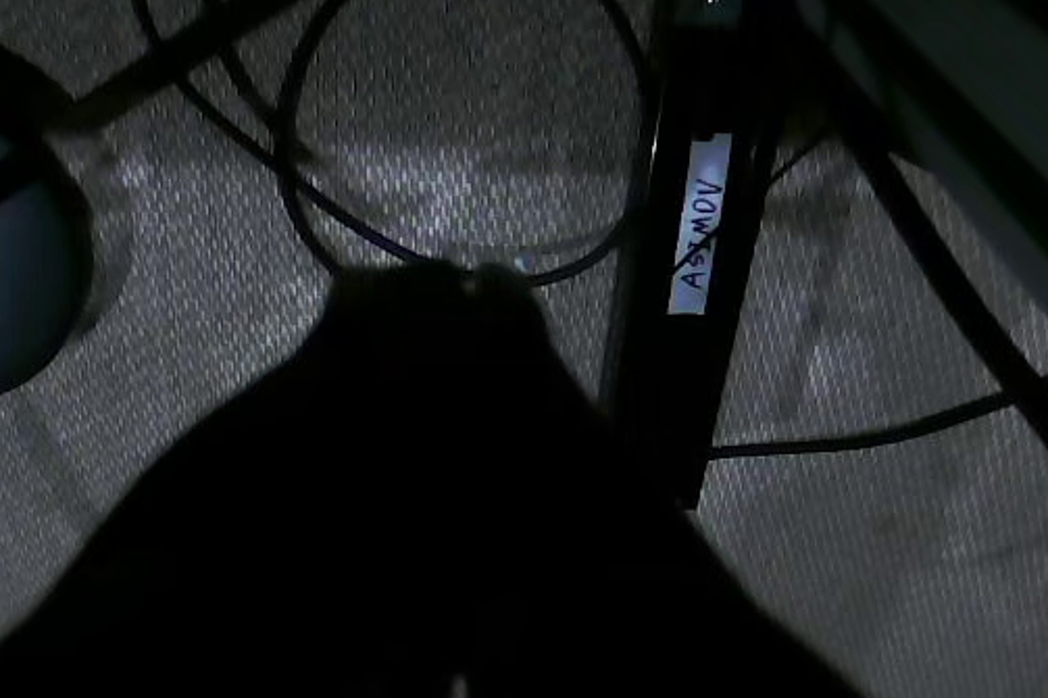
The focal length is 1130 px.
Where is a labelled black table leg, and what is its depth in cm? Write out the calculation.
Location: (694, 232)
Edge pixels: (642, 187), (764, 204)
Apparent size = √((764 − 642)² + (204 − 187)²) = 123 px
Actual size ≈ 6.4 cm
Depth = focal length × actual size / apparent size = 1130 × 6.4 / 123 = 58.8 cm
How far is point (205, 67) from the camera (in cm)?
67.1
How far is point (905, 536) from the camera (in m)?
0.84
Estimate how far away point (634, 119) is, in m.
0.67
